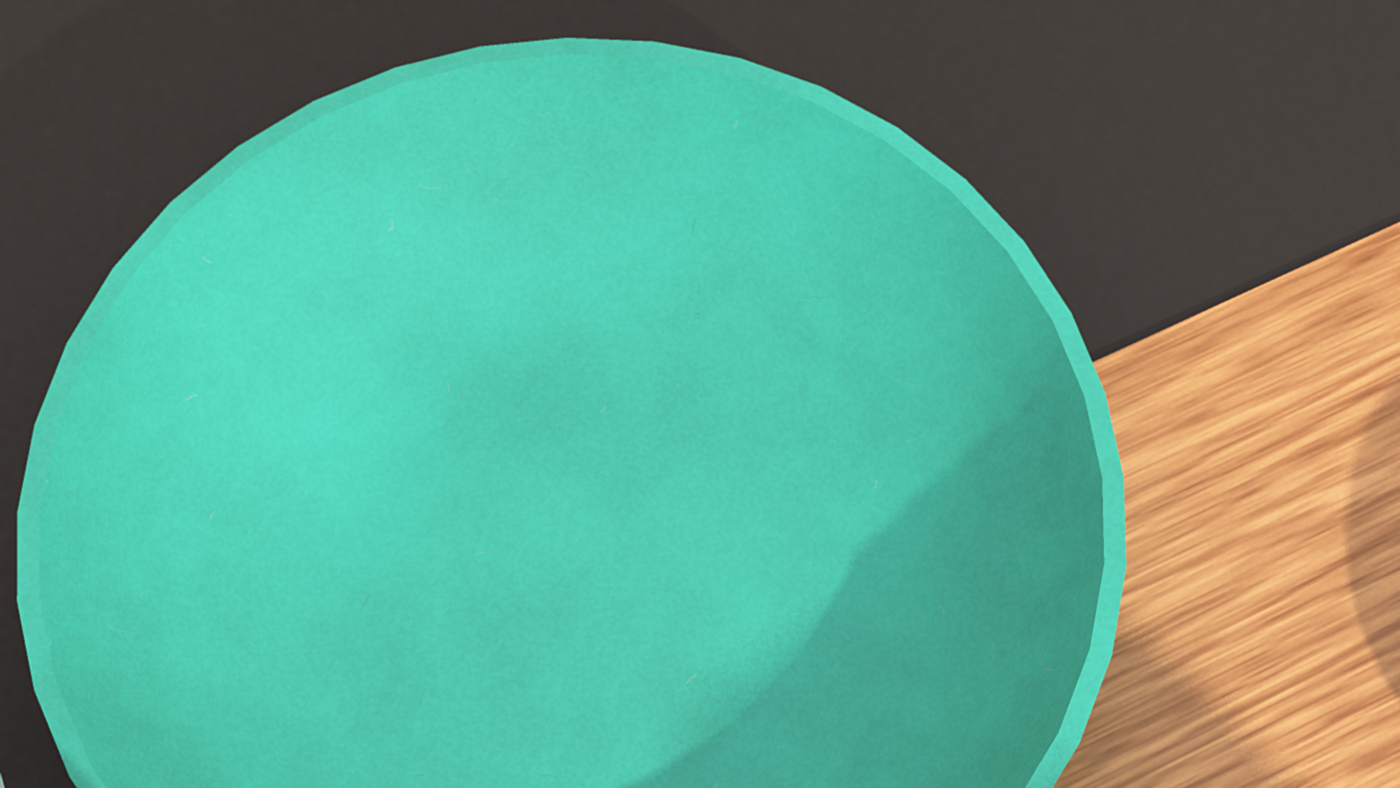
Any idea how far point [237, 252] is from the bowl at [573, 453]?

2.3 inches

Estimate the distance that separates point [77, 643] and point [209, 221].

2.6 inches

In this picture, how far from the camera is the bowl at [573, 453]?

14.5 inches

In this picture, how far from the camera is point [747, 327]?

14.7 inches

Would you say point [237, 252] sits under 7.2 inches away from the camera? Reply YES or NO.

NO

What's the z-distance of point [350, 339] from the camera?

14.6 inches

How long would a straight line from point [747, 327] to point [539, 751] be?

2.9 inches

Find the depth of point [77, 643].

13.0 inches

